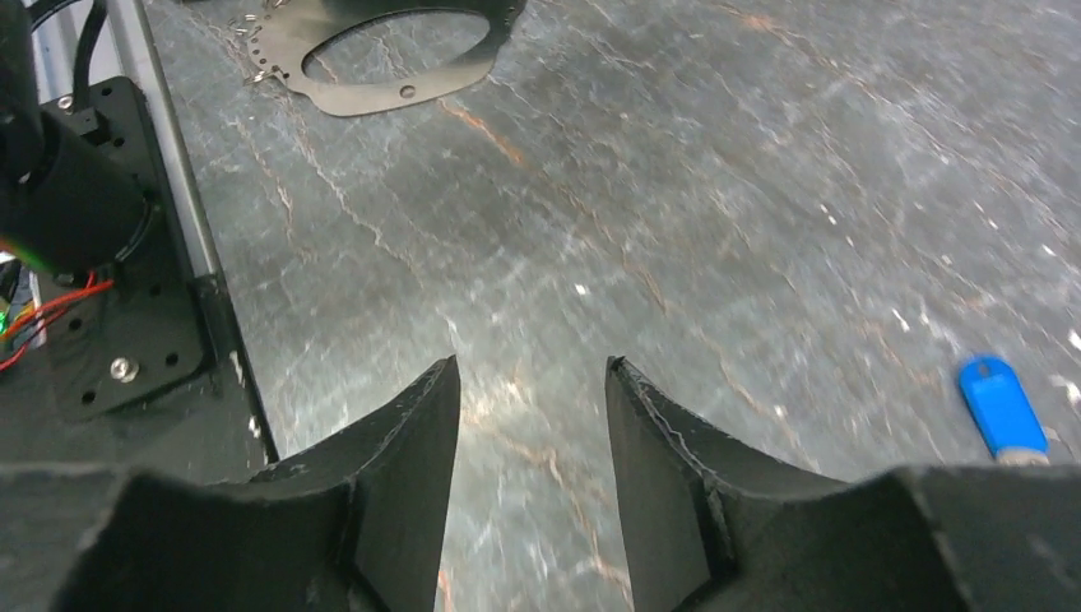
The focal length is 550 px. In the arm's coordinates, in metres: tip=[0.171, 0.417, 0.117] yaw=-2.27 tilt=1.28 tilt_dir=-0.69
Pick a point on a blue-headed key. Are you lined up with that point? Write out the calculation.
Blue-headed key: at (988, 381)
Where the gripper would land, going straight down: (543, 435)
Error right in the picture ~ 0.192 m
Error up in the picture ~ 0.018 m
Picture right, in the arm's axes = (cos(yaw), sin(yaw)) = (cos(-2.27), sin(-2.27)) = (-0.644, -0.765)
Picture up, in the arm's axes = (-sin(yaw), cos(yaw)) = (0.765, -0.644)
Move = error right * picture right + error up * picture up = 0.192 * (-0.644, -0.765) + 0.018 * (0.765, -0.644) = (-0.110, -0.158) m
Target = tip + move = (0.171, 0.417) + (-0.110, -0.158) = (0.061, 0.259) m
Distance to move = sqrt((-0.110)**2 + (-0.158)**2) = 0.193 m
Lined up (within 0.02 m)? 0.193 >= 0.02, so no
